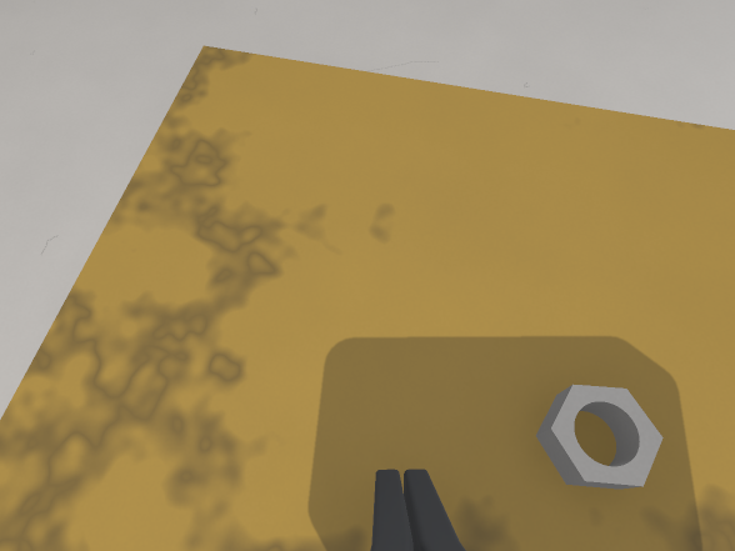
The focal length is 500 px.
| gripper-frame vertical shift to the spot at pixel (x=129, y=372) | 19 mm up. |
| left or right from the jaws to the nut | Right. |
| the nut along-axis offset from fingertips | 9 mm. |
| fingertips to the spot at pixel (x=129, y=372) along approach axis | 25 mm. |
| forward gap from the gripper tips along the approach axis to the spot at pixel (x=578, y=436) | 13 mm. |
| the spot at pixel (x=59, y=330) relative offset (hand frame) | 84 mm to the left, 27 mm up, 32 mm forward. |
